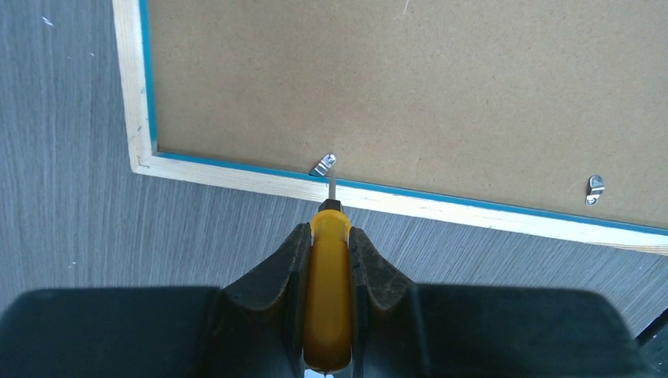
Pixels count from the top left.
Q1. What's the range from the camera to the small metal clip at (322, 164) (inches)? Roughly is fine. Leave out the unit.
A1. 9

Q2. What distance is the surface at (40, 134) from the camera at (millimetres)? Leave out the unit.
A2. 233

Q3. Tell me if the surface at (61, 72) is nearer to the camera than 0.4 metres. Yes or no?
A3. Yes.

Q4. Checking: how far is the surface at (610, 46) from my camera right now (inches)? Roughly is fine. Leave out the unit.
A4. 8

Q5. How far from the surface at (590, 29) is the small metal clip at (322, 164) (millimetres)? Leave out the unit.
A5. 173

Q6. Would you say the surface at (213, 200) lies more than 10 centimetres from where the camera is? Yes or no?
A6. Yes.

